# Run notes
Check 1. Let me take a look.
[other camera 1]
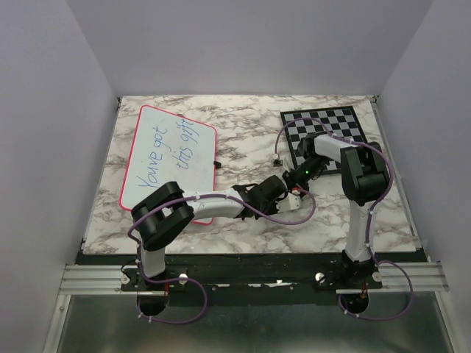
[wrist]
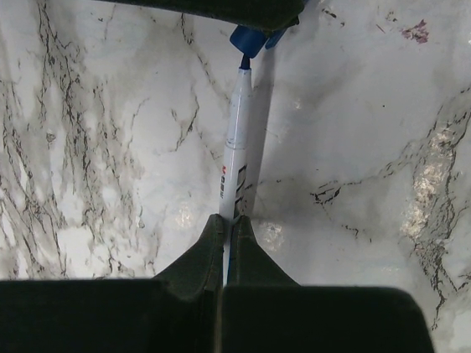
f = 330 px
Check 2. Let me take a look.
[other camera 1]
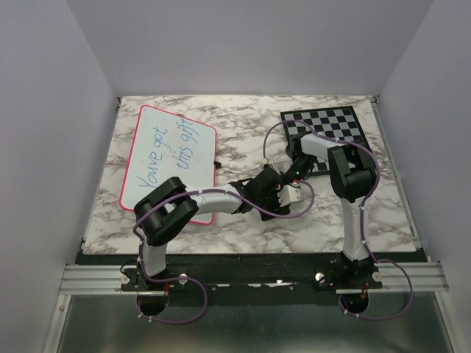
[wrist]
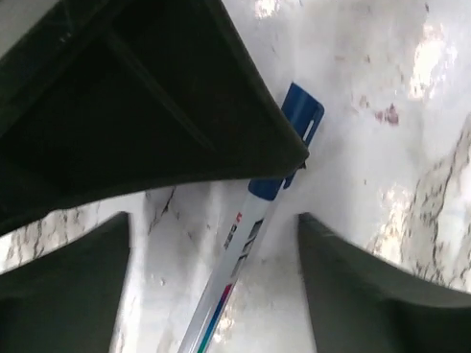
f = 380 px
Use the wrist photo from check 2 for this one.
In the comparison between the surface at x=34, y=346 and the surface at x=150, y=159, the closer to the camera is the surface at x=34, y=346.
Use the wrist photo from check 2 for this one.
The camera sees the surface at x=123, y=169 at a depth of 9.8 centimetres.
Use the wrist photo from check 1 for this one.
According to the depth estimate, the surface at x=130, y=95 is 15.9 centimetres from the camera.
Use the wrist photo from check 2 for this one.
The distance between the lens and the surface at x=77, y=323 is 9.6 centimetres.
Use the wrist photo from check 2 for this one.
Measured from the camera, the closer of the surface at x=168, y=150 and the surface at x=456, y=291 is the surface at x=456, y=291.
